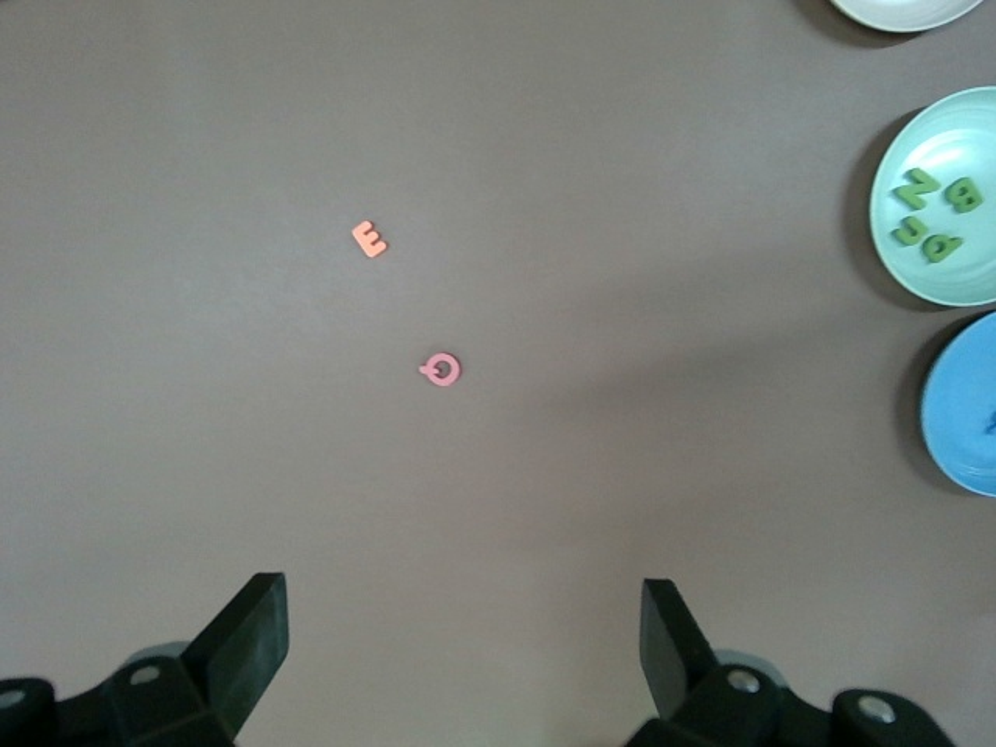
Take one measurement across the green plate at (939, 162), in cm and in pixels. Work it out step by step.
True size ~ 17.9 cm
Opposite edges: (932, 105), (932, 301)
Size in the image = 301 - 105 = 196 px
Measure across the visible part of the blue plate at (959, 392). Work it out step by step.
True size ~ 15.2 cm
Opposite edges: (958, 335), (958, 483)
Size in the image = 483 - 335 = 148 px
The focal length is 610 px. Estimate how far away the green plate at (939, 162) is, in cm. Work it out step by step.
Distance from the camera = focal length * true size / size in the image = 610 * 17.9 / 196 = 55.7 cm
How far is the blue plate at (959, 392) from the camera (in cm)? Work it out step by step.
Distance from the camera = focal length * true size / size in the image = 610 * 15.2 / 148 = 62.6 cm
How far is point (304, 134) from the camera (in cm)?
56.5
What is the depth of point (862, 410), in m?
0.618
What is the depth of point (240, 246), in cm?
58.2
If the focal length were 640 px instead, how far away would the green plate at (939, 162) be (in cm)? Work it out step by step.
Distance from the camera = focal length * true size / size in the image = 640 * 17.9 / 196 = 58.4 cm
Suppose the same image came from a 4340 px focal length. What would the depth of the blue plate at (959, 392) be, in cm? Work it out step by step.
Distance from the camera = focal length * true size / size in the image = 4340 * 15.2 / 148 = 445.7 cm
